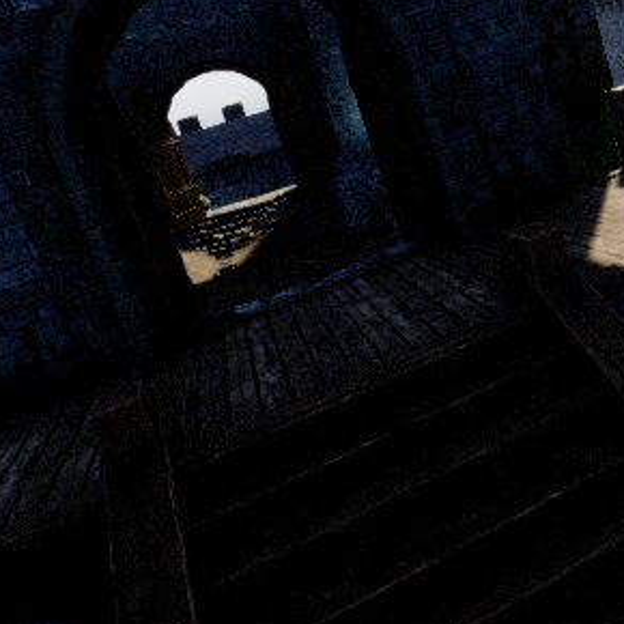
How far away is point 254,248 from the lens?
56.0 ft

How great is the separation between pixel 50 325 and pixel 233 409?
257 cm

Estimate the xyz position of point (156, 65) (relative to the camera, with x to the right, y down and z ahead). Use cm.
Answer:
(-374, -614, 1742)

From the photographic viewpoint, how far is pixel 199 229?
1839 cm

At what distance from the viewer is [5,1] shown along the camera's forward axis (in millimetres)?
6442

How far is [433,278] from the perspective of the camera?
6.60 meters

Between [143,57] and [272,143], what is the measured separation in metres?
27.5

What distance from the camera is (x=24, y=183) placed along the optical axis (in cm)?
686

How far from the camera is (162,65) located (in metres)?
17.4

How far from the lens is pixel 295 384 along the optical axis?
5.42 m

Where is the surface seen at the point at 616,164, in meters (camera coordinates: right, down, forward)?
(4.38, -2.08, 9.12)

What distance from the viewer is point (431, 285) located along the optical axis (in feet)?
21.1

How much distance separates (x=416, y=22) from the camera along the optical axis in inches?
271

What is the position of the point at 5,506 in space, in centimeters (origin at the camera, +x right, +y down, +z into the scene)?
(-191, 120, 538)
